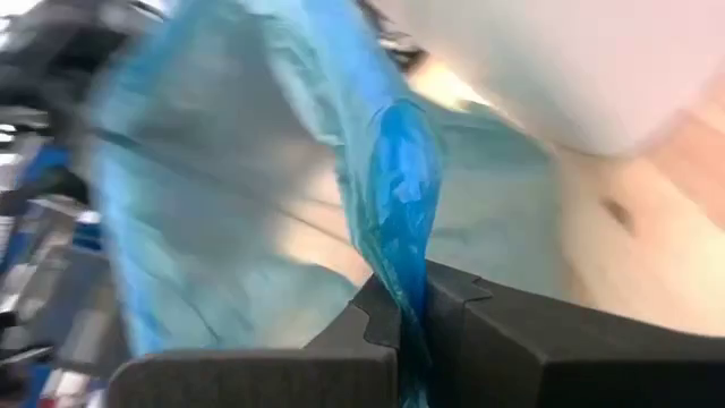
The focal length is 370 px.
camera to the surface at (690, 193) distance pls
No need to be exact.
approx. 26 cm
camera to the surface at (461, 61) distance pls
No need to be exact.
approx. 30 cm
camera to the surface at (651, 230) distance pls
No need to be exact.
approx. 27 cm
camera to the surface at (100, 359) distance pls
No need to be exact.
approx. 158 cm
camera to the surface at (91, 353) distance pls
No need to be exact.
approx. 157 cm
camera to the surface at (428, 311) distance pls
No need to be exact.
approx. 7 cm
